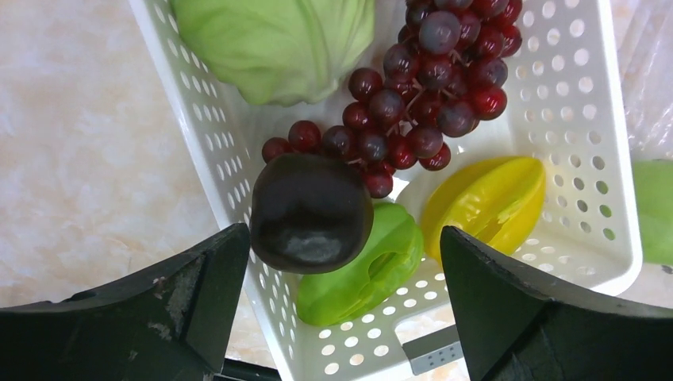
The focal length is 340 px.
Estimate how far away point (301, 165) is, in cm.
16.1
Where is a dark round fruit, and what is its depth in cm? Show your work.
Location: (309, 213)
Edge pixels: (251, 209), (373, 220)
Size in pixels = √((373 - 251)² + (220 - 209)²) = 122 px
Physical size ≈ 5.9 cm
Depth = focal length · physical size / size in pixels = 340 · 5.9 / 122 = 16.4 cm
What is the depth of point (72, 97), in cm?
21.1
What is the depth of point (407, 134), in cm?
20.4
